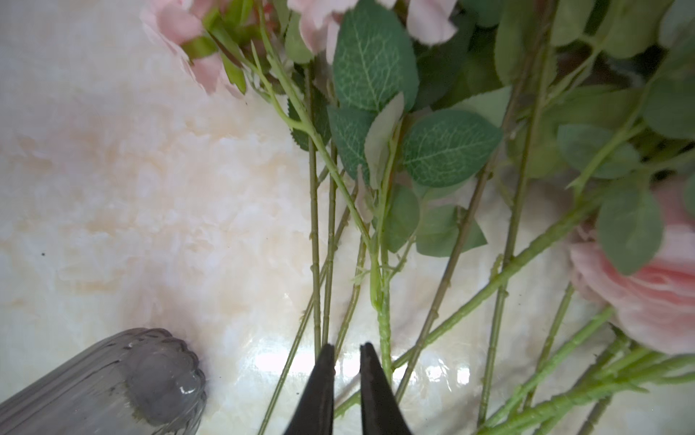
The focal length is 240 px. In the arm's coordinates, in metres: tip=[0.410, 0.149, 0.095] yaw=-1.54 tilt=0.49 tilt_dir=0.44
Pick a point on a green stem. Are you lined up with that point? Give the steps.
Green stem: pixel (565, 301)
Where the gripper would land: (366, 291)
Error right in the image ≈ 0.110 m
Error up in the image ≈ 0.008 m (as if seen from straight overhead; perspective puts the point's pixel below the landing spot)
Image right, in the arm's axes = (cos(yaw), sin(yaw)) = (cos(-1.54), sin(-1.54)) = (0.031, -1.000)
Image up, in the arm's axes = (-sin(yaw), cos(yaw)) = (1.000, 0.031)
Move = error right · image right + error up · image up = 0.110 · (0.031, -1.000) + 0.008 · (1.000, 0.031) = (0.011, -0.110) m
New position = tip + move = (0.410, 0.149) + (0.011, -0.110) = (0.421, 0.039) m
Distance to move = √(0.011² + (-0.110)²) = 0.111 m
Lined up (within 0.02 m)? 0.111 ≥ 0.02, so no
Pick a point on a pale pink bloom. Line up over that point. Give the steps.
Pale pink bloom: pixel (170, 19)
Where the gripper would land: (366, 291)
Error right in the image ≈ -0.094 m
Error up in the image ≈ 0.147 m
Image right, in the arm's axes = (cos(yaw), sin(yaw)) = (cos(-1.54), sin(-1.54)) = (0.031, -1.000)
Image up, in the arm's axes = (-sin(yaw), cos(yaw)) = (1.000, 0.031)
Move = error right · image right + error up · image up = -0.094 · (0.031, -1.000) + 0.147 · (1.000, 0.031) = (0.144, 0.099) m
New position = tip + move = (0.410, 0.149) + (0.144, 0.099) = (0.554, 0.248) m
Distance to move = √(0.144² + 0.099²) = 0.175 m
Lined up before moving (within 0.02 m)? 0.175 ≥ 0.02, so no
